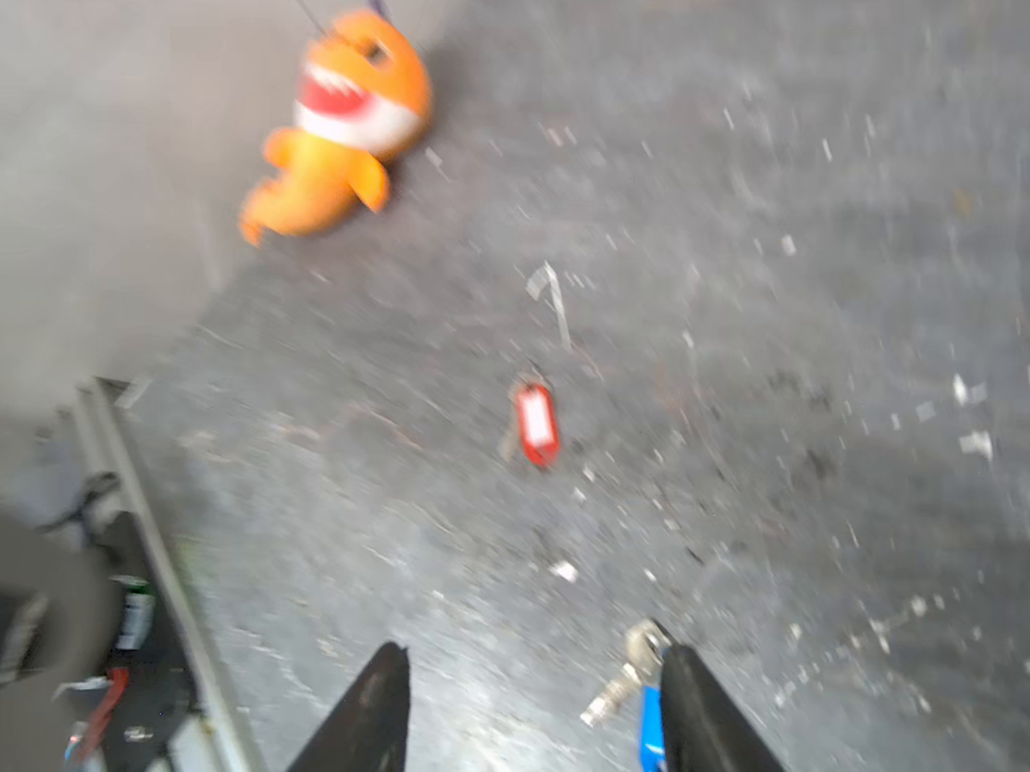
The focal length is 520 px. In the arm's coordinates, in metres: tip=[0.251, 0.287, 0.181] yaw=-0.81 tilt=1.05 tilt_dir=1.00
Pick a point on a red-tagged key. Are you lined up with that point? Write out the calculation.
Red-tagged key: pixel (534, 401)
Spot straight below the gripper: (680, 683)
Gap right in the picture ≈ -0.068 m
Gap up in the picture ≈ 0.146 m
Picture right, in the arm's axes = (cos(yaw), sin(yaw)) = (cos(-0.81), sin(-0.81)) = (0.689, -0.724)
Picture up, in the arm's axes = (-sin(yaw), cos(yaw)) = (0.724, 0.689)
Move = gap right × picture right + gap up × picture up = -0.068 × (0.689, -0.724) + 0.146 × (0.724, 0.689) = (0.059, 0.150) m
Goal = tip + move = (0.251, 0.287) + (0.059, 0.150) = (0.310, 0.437) m
Length of the move = √(0.059² + 0.150²) = 0.161 m
Lined up (within 0.02 m)? 0.161 ≥ 0.02, so no
